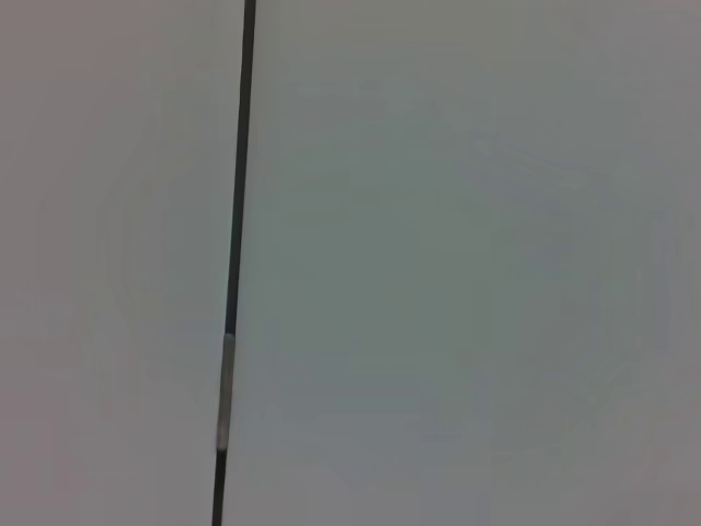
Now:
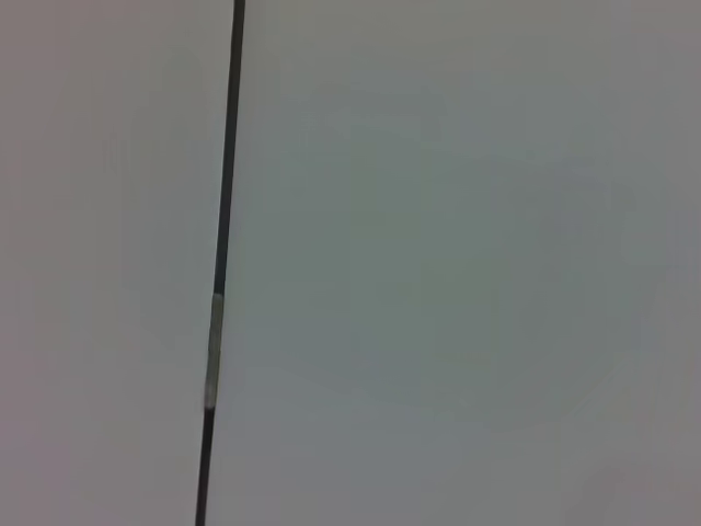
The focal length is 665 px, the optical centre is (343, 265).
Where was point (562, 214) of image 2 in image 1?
[573, 246]
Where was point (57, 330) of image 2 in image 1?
[67, 374]
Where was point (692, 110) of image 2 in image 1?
out of view
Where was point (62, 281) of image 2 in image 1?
[73, 324]
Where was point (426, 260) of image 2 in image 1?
[438, 294]
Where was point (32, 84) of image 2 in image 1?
[41, 128]
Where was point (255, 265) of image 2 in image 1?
[266, 304]
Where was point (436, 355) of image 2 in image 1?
[450, 390]
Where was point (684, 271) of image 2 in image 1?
[696, 300]
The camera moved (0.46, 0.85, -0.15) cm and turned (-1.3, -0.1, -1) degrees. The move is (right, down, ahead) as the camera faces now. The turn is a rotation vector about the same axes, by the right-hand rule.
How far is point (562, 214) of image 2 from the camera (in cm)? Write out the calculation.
Match in image 1: (573, 246)
Lens distortion: small
With the camera's turn undone = (573, 246) rotated by (1.3, 0.1, 1) degrees = (575, 235)
Shift in y = 235 - 214 = 21 px
Pixels from centre = 235 - 265 = -30 px
Depth = (focal length * move down - pixels from centre * move ahead) / shift = (665 * 0.85 - (-30) * (-0.15)) / 21 = (565.25 - 4.5) / 21 = 560.75 / 21 = 26.7 cm
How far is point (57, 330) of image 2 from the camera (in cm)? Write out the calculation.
Match in image 1: (67, 374)
Lens distortion: small
With the camera's turn undone = (67, 374) rotated by (1.3, 0.1, 1) degrees = (68, 354)
Shift in y = 354 - 330 = 24 px
Pixels from centre = 354 - 265 = 89 px
Depth = (focal length * move down - pixels from centre * move ahead) / shift = (665 * 0.85 - 89 * (-0.15)) / 24 = (565.25 - (-13.35)) / 24 = 578.6 / 24 = 24.1 cm
